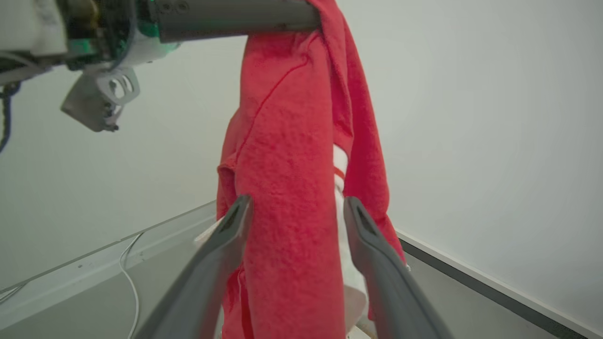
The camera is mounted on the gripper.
What's the as-the-crow-flies distance from pixel (150, 92) to pixel (418, 158)? Measure in metres. Leave out the unit.
Answer:
0.733
Distance from camera to pixel (479, 313): does it exceed 1 m? Write 1 for yes and 0 for no.
Answer:
0
camera to pixel (418, 158) distance pls
Measure in metres. Leave out the unit.
Answer:
0.664
